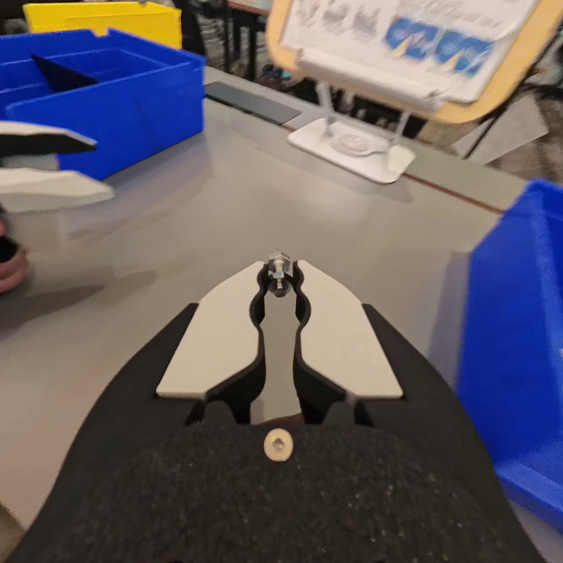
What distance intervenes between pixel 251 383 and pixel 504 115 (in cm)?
253.6

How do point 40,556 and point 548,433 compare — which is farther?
point 548,433

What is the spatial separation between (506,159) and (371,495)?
11.360 ft

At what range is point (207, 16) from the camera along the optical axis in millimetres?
2195

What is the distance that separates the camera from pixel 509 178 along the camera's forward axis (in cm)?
48.4

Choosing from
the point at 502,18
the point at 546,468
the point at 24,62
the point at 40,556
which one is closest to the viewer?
the point at 40,556

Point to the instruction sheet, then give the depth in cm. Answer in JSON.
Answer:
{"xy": [396, 39], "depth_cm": 30.3}

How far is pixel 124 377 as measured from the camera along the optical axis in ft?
0.218

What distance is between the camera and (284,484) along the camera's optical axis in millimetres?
44

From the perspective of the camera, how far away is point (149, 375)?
67 mm

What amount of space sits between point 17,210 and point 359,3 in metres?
0.442

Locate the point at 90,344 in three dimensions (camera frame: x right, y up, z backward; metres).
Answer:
(-0.164, -0.054, -0.202)

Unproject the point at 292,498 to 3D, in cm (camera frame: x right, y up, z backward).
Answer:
(0.2, -3.9, -4.2)

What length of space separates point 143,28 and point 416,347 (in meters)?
0.810

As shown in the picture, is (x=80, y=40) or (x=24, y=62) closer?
(x=24, y=62)

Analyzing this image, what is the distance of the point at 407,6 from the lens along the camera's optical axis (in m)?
0.291

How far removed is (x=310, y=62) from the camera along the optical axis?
1.085 ft

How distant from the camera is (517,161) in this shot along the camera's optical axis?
2362mm
